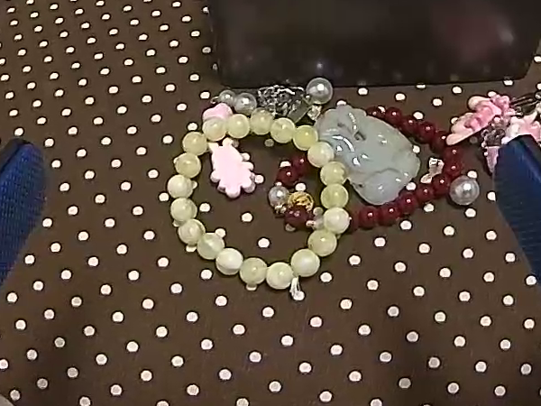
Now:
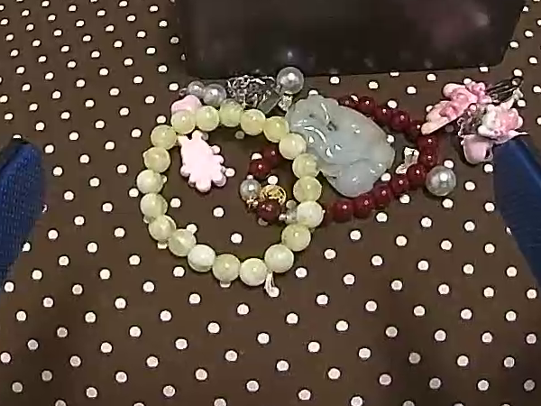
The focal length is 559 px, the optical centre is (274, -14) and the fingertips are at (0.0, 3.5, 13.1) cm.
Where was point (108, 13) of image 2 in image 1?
[141, 22]
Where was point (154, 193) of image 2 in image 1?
[184, 198]
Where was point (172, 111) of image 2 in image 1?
[204, 118]
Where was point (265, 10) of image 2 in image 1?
[296, 22]
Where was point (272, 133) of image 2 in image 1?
[301, 141]
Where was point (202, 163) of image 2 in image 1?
[232, 170]
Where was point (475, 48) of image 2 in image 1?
[500, 62]
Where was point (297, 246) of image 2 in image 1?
[323, 251]
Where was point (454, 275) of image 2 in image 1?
[475, 283]
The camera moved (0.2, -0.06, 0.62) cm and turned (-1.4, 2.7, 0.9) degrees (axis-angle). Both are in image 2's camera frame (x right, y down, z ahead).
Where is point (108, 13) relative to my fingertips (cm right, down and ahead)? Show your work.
In image 1: (141, 22)
Lens distortion: small
Corrected for the turn = (141, 22) rotated by (1.4, -2.7, -0.9) degrees = (114, 11)
Disparity in x = 114 - 108 = 6 px, too small to triangulate
Estimated depth ≈ 26.8 cm
Right of the camera ≈ -8.2 cm
Down from the camera ≈ 1.3 cm
Offset = (right, down, depth) - fingertips = (-8.2, 1.3, 26.8) - (0.0, 3.5, 13.1) = (-8.2, -2.2, 13.7) cm
Would closing now pinch that exact spot? no
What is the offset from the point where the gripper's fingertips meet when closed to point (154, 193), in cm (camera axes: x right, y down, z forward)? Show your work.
In image 1: (184, 198)
Lens distortion: too large to triangulate
Estimated depth ≈ 19.3 cm
Right of the camera ≈ -4.4 cm
Down from the camera ≈ 7.6 cm
Offset = (right, down, depth) - fingertips = (-4.4, 7.6, 19.3) - (0.0, 3.5, 13.1) = (-4.4, 4.1, 6.2) cm
Would closing now pinch that exact spot? no
